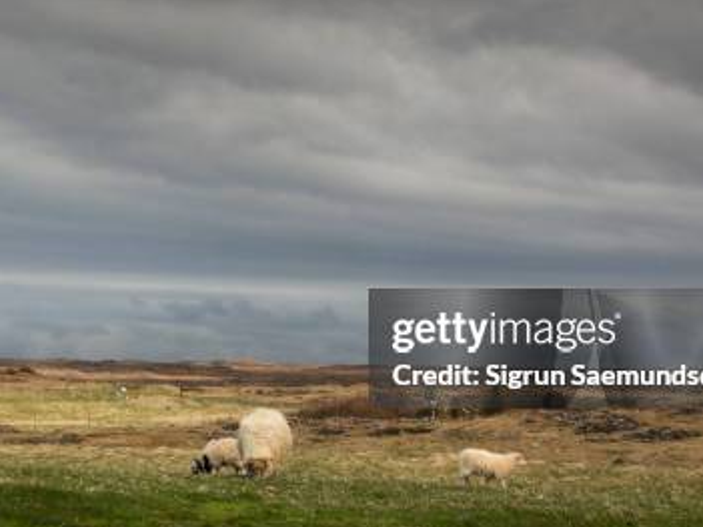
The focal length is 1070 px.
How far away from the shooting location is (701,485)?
4027cm

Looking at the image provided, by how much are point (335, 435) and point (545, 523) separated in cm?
4111

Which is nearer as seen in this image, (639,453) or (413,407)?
(639,453)

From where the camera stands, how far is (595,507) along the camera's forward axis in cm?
2973

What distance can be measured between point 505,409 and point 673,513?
46.5m

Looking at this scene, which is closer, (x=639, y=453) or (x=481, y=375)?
(x=639, y=453)

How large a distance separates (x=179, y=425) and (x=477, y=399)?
2202 cm

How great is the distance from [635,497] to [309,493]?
1026 centimetres

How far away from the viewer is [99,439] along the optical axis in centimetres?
6412

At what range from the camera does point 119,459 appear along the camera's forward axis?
155 feet

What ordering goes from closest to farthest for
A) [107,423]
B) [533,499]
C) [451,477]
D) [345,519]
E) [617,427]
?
[345,519] → [533,499] → [451,477] → [617,427] → [107,423]

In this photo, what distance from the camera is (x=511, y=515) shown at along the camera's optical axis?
26970mm

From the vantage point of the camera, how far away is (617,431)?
63.4 m

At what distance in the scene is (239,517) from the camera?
81.5 feet

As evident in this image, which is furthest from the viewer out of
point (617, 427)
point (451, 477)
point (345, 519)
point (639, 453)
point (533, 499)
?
point (617, 427)

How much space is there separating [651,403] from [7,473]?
5415 cm

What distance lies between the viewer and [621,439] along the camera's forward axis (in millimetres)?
60218

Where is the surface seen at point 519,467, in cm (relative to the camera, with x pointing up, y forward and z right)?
(-873, 4705, 714)

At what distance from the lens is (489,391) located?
81.0m

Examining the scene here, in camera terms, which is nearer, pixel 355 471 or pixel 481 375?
pixel 355 471

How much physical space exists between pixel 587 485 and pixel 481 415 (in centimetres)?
3523

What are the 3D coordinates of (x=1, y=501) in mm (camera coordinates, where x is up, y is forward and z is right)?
(-5527, 24395, -8106)

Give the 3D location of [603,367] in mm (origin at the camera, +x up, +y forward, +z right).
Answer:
(-6716, 71406, 16270)
